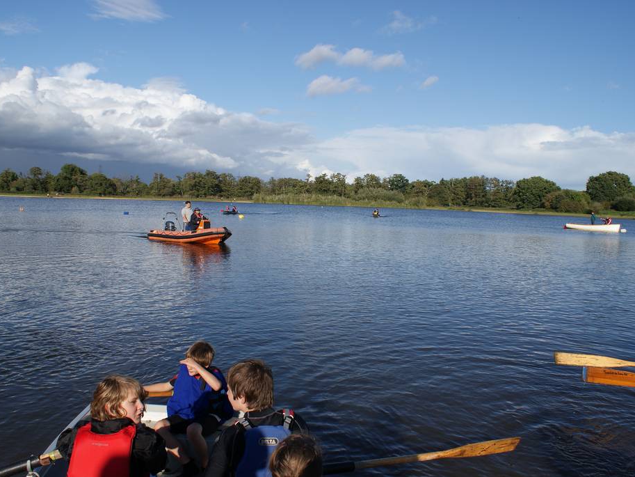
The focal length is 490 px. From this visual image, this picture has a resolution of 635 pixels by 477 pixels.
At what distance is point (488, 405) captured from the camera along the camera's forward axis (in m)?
7.59

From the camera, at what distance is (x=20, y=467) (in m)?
4.45

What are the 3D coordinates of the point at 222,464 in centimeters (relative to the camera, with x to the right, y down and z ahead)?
(-64, 152, 327)

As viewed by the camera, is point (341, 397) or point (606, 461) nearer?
point (606, 461)

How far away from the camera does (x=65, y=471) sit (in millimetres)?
4280

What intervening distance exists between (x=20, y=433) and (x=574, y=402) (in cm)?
813

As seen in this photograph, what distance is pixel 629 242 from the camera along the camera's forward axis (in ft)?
141

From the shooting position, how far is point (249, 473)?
10.8 ft

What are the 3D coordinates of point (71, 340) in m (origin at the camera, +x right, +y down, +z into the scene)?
(-4.89, 2.02, 9.54)

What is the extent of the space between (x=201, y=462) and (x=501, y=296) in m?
13.1

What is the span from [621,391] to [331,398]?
5.16m

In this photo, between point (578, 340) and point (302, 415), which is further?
point (578, 340)

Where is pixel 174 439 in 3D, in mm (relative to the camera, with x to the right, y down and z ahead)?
(-1404, 1962, 4731)

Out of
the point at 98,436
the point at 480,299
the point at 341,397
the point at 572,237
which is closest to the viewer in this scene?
the point at 98,436

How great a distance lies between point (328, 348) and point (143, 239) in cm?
2271

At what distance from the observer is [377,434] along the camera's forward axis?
21.4 ft

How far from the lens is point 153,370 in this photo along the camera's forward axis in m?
8.27

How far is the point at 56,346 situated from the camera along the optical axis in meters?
9.15

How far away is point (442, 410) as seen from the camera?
24.1ft

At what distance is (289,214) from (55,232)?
131ft

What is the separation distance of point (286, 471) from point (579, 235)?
56.4 m

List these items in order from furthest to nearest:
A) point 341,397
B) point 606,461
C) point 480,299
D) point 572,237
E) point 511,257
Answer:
1. point 572,237
2. point 511,257
3. point 480,299
4. point 341,397
5. point 606,461

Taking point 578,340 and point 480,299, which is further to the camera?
point 480,299
